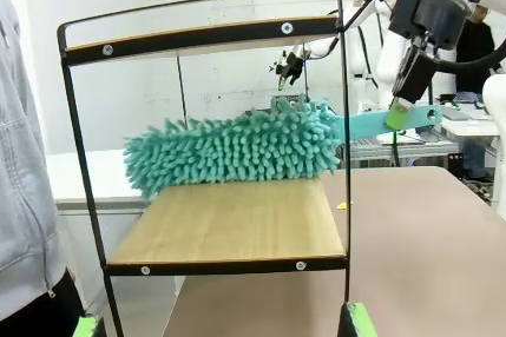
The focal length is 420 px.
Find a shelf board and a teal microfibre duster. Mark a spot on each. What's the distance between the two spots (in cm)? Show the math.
Shelf board: at (265, 33), depth ≈ 26.8 cm
Teal microfibre duster: at (287, 141), depth ≈ 47.4 cm
Offset in the image plane ≈ 7.0 cm
Depth offset = 47.4 − 26.8 = 20.6 cm
Straight-line distance = √(offset in the image plane² + depth offset²) = √(7.0² + 20.6²) = 21.8 cm
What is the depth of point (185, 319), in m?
0.53
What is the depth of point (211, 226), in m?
0.40
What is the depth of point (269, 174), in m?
0.50
